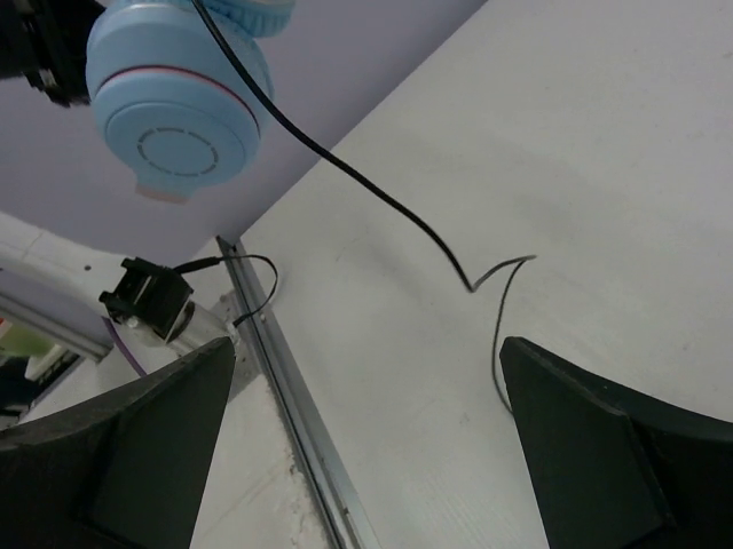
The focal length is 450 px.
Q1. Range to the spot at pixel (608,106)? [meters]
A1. 0.477 meters

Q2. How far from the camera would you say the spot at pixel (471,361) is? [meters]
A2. 0.396 meters

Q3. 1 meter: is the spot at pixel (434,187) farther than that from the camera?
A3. No

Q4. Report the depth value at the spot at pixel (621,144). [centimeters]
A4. 43.9 centimeters

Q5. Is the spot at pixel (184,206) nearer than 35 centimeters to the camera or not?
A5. No

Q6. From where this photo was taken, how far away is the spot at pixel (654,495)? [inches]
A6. 2.8 inches

